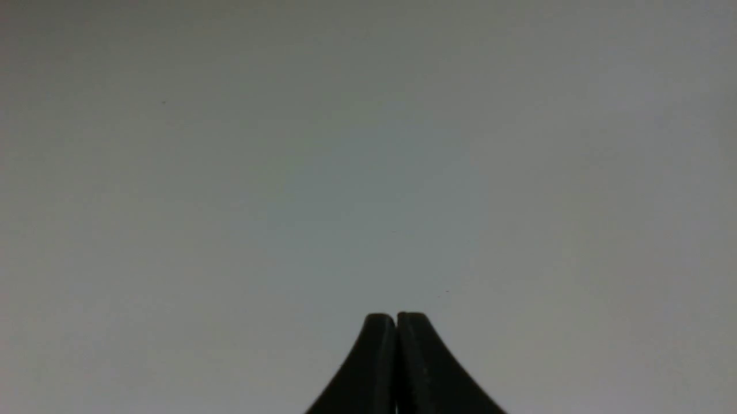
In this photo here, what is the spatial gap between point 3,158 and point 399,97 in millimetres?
287

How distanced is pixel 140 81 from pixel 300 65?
119 millimetres

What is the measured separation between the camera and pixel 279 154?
0.359m

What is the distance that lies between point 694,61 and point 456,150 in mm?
177

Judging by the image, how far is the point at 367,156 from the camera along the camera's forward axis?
0.354m

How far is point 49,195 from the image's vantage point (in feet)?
1.195

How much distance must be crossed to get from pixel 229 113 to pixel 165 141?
0.049 m

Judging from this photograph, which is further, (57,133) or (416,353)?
(57,133)

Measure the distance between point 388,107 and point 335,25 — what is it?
0.264 ft

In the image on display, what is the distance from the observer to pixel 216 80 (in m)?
0.382

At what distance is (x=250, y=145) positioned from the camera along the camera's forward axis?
0.363m

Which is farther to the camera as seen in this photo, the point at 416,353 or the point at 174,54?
the point at 174,54

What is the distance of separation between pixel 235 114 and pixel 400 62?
0.405 feet

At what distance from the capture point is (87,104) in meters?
0.384

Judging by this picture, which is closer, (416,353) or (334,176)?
(416,353)

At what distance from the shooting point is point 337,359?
1.024 feet

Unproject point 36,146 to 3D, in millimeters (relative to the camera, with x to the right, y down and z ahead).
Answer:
(-246, -50, 376)

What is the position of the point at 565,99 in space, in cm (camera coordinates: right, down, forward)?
(12.6, -8.0, 35.7)

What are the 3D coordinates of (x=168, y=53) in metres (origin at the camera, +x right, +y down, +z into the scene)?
(-0.158, -0.122, 0.393)

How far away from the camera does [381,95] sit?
0.367 metres

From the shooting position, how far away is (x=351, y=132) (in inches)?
14.17
